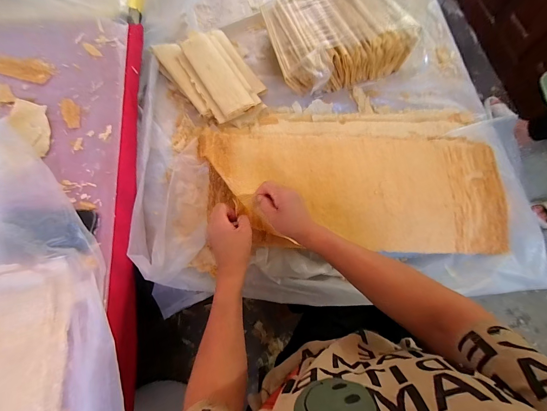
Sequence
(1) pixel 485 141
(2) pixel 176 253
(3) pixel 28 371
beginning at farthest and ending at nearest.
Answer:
(1) pixel 485 141 > (2) pixel 176 253 > (3) pixel 28 371

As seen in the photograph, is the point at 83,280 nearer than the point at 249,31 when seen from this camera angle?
Yes

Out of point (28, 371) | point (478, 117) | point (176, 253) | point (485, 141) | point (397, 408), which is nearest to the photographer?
point (397, 408)

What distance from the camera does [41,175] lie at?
0.449 m

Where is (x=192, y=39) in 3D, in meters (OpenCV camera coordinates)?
(-0.218, -0.445, 0.698)

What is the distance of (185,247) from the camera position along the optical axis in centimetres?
55.1

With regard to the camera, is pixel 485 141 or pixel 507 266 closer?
pixel 507 266

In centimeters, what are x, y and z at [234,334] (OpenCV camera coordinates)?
(-5.8, 19.0, 38.3)

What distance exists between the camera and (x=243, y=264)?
41.9cm

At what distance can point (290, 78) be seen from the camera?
66.5 centimetres

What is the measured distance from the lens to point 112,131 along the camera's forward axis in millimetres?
522

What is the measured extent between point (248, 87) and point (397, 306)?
602mm

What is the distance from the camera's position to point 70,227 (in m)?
0.425

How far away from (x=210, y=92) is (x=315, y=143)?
0.969ft

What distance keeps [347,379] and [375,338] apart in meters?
0.176

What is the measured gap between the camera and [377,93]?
2.380 feet

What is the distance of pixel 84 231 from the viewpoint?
17.05 inches

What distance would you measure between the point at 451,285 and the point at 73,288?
2.416 feet

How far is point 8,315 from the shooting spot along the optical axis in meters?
0.391

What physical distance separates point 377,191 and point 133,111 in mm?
584

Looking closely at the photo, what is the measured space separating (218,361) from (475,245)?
23.40 inches

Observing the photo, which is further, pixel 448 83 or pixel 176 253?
pixel 448 83

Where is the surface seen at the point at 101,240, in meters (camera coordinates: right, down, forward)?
(-0.294, 0.060, 0.445)
